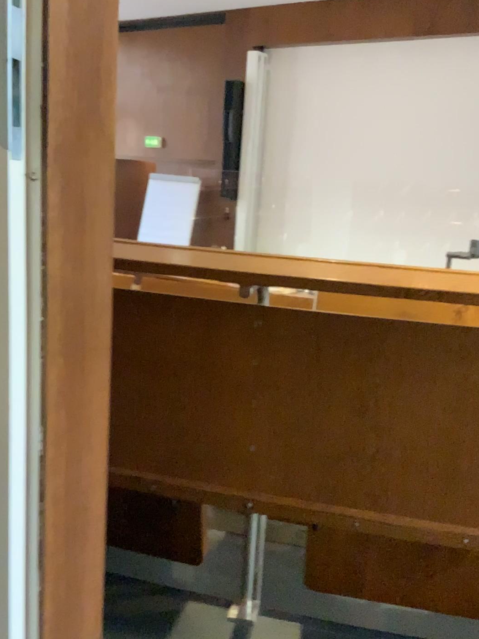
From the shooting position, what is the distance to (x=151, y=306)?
148 centimetres

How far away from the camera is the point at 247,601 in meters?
1.60

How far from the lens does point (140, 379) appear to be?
1529 mm

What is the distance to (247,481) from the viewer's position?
4.97ft

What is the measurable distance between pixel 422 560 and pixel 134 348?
0.77 m

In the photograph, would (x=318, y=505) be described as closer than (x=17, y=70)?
No

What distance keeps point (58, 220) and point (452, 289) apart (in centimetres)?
81

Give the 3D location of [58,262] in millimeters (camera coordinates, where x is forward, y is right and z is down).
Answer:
(553, -136, -43)

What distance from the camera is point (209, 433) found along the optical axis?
1518 millimetres

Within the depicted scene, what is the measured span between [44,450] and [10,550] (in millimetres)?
79

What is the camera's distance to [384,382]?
1393 mm

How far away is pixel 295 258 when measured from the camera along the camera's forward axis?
52.1 inches

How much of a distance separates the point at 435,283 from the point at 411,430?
13.4 inches

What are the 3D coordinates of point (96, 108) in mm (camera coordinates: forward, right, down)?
(567, -109, -161)

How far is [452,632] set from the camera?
6.38ft

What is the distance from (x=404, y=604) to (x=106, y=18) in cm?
148

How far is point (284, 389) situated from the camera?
4.75 ft

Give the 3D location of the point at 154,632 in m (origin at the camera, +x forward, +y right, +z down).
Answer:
(1.47, -0.17, 0.64)

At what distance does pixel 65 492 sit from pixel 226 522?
1.38m
